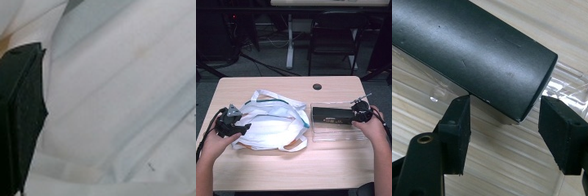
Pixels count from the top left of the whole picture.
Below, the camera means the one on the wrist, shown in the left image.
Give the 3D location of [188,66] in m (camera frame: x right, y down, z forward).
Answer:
(0.058, -0.020, 0.217)

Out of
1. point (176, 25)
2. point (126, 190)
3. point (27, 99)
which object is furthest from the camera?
point (176, 25)

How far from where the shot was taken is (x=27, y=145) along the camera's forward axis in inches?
3.61

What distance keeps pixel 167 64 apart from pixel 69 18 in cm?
7.8

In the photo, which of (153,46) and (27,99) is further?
(153,46)

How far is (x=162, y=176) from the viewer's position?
0.174 metres

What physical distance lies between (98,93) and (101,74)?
0.52 inches

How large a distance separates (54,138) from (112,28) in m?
0.084

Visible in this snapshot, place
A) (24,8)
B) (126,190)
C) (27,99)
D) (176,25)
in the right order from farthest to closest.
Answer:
(176,25), (24,8), (126,190), (27,99)

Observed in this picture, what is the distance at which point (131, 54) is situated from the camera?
22.6 centimetres

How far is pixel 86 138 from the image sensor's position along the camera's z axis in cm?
21.3

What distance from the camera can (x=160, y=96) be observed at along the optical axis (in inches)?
8.42

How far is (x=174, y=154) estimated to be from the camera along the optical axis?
0.178 metres

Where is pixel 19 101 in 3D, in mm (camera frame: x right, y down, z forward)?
(-19, 1, 84)

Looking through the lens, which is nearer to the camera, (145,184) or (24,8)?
(145,184)

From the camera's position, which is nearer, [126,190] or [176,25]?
[126,190]

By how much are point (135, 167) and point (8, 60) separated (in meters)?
0.107

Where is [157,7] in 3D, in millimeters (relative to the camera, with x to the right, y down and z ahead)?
(42, -64, 234)

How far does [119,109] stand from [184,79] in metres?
0.045

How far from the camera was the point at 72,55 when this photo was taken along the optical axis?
233mm

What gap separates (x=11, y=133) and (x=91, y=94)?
14.1 centimetres

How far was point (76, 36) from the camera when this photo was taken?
0.238m

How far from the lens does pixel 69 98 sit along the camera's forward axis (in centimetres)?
22.4
